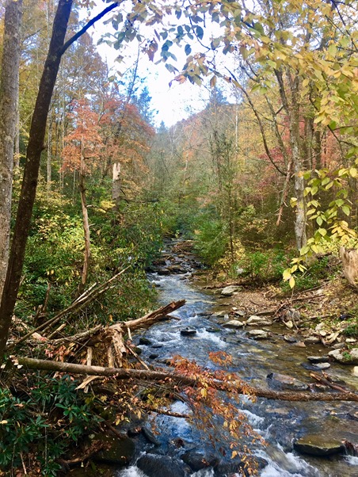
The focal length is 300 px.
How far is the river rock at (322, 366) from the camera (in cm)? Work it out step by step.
Edge pixels: (313, 366), (330, 364)
Actual span ~ 34.8 cm
Span in the image = sqrt((330 - 313)**2 + (366 - 364)**2) = 17 px
Distance from the camera = focal length * actual span / span in the image = 300 * 34.8 / 17 = 614.1 cm
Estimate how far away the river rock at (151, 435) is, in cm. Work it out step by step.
Edge pixels: (142, 426), (157, 445)
Actual span ~ 34.6 cm
Span in the image = sqrt((157 - 142)**2 + (445 - 426)**2) = 24 px
Distance from the camera = focal length * actual span / span in the image = 300 * 34.6 / 24 = 432.5 cm
